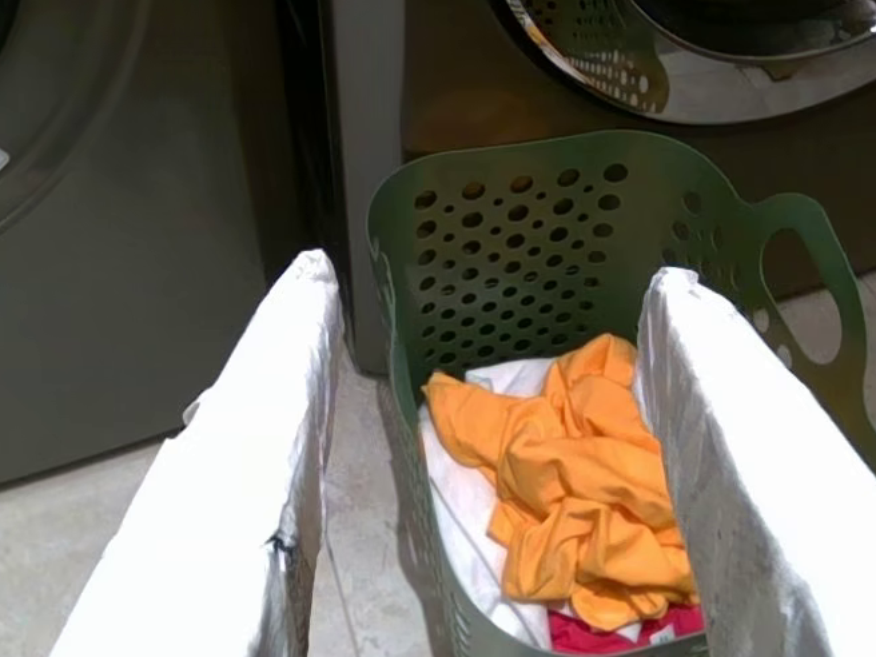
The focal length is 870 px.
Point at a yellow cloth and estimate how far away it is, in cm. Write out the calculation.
Pixel: (564, 448)
Opposite edges: (536, 397), (595, 627)
Size in the image = sqrt((595 - 536)^2 + (627 - 397)^2) = 237 px
True size ≈ 18.4 cm
Distance from the camera = focal length * true size / size in the image = 870 * 18.4 / 237 = 67.5 cm
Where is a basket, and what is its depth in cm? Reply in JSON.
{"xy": [528, 231], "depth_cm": 72.3}
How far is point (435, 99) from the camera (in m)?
0.62
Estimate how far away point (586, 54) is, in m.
0.60
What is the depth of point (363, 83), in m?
0.60
